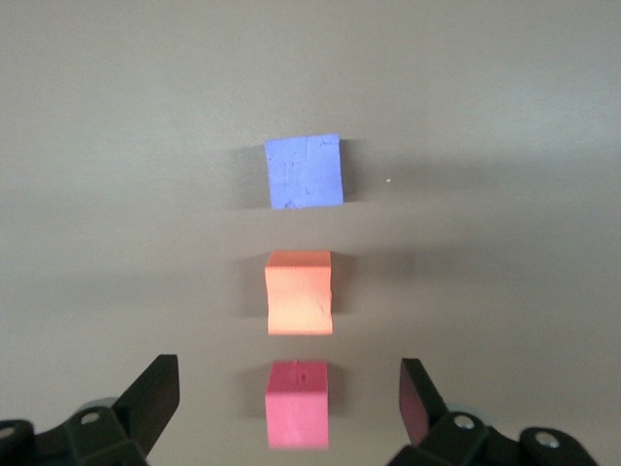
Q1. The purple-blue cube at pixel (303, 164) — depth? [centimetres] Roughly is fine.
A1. 31 centimetres

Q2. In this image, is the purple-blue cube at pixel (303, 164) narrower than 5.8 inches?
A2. yes

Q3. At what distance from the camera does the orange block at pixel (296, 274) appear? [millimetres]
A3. 339 millimetres

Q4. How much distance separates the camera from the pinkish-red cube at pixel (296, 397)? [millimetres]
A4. 360 millimetres

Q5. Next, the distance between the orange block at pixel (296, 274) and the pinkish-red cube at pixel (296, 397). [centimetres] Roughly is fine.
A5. 12 centimetres

